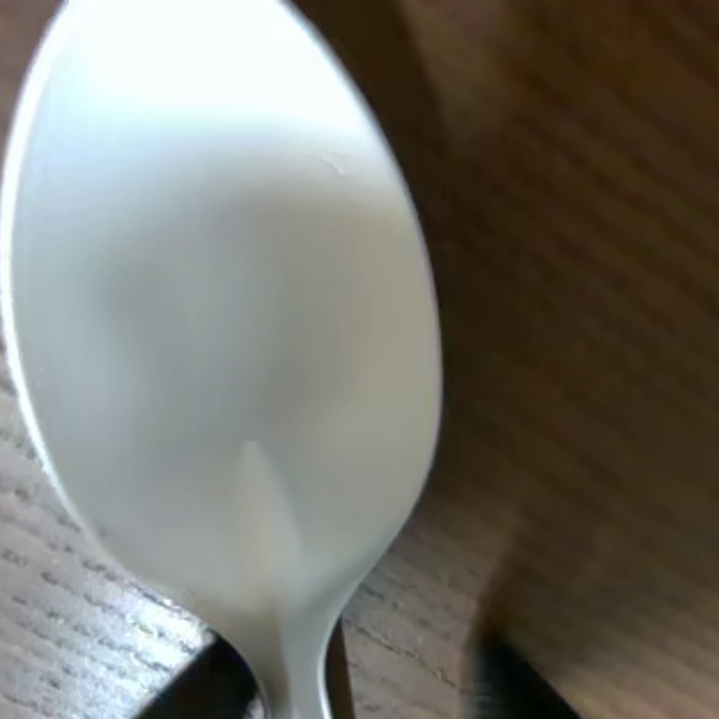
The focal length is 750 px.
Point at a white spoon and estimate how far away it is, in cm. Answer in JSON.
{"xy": [219, 306], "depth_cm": 7.3}
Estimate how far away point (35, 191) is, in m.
0.069
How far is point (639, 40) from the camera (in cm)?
6.6
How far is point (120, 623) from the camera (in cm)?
9.3
